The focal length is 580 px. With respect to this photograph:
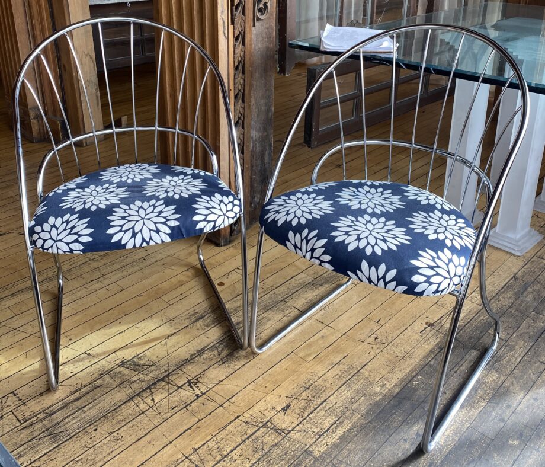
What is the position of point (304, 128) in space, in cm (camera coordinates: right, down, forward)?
(17, -55, 304)

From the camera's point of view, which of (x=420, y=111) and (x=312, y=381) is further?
(x=420, y=111)

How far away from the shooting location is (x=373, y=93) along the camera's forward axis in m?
3.49

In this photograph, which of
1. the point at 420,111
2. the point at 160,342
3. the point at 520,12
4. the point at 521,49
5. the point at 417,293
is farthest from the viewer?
the point at 420,111

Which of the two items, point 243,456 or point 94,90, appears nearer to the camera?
point 243,456

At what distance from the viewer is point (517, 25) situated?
2.44 metres

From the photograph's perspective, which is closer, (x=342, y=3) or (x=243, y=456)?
(x=243, y=456)

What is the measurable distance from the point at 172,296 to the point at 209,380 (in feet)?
1.34

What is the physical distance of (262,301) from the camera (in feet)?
5.78

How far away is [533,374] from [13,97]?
4.68 ft

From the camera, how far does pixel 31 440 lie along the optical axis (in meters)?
1.27

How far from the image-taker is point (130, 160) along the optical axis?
9.13ft

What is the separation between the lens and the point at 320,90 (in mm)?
2916

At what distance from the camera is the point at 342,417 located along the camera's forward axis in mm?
1337

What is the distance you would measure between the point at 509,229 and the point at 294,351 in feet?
3.22

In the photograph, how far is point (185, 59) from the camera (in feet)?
6.16

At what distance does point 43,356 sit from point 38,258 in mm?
572

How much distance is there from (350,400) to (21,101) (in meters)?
2.51

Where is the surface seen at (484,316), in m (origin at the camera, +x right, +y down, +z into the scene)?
(0.62, 0.24, 1.69)

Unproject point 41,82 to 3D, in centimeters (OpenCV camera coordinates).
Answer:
(-118, -77, 295)

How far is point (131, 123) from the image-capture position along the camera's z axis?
3455mm

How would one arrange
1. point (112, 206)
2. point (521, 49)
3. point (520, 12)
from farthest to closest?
point (520, 12) → point (521, 49) → point (112, 206)

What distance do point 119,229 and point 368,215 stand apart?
21.3 inches
